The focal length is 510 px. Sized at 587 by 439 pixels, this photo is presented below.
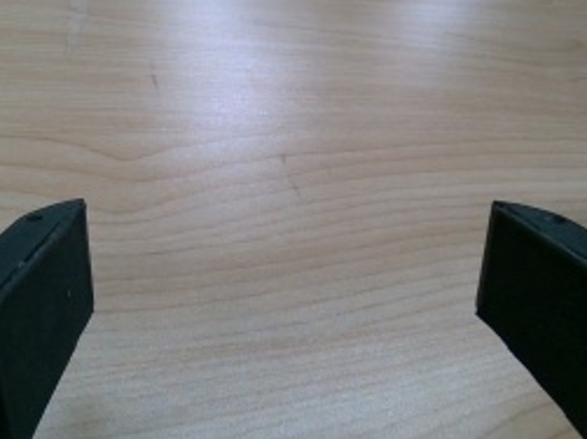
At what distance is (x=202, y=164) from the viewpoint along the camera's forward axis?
0.176 m

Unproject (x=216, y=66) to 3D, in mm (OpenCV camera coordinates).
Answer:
(-35, -68, 222)

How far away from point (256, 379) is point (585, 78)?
0.880 ft

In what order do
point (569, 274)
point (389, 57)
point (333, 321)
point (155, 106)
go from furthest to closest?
point (389, 57)
point (155, 106)
point (333, 321)
point (569, 274)

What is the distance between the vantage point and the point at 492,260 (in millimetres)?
100

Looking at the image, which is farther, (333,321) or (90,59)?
(90,59)

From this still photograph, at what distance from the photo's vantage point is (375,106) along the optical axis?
22.8cm

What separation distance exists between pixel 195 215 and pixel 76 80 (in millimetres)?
84

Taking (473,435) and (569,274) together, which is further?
(473,435)

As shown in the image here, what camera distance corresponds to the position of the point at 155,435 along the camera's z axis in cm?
11.3

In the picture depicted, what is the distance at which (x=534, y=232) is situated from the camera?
89mm

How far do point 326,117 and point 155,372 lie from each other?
12.9cm

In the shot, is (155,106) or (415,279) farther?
(155,106)

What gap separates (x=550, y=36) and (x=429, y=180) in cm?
19.7

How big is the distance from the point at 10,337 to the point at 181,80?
0.164 m

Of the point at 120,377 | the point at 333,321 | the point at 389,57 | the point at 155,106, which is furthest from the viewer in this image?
the point at 389,57

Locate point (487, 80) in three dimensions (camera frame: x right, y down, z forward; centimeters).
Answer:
(9.9, -7.2, 26.9)

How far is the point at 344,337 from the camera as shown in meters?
0.143

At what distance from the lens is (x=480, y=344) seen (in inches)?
6.02

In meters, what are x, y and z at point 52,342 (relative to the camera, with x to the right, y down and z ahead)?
(-0.037, 0.019, 0.075)

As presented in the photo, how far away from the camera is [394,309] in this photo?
154mm

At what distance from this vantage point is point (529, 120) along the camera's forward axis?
249 mm

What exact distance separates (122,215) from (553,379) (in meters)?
0.118
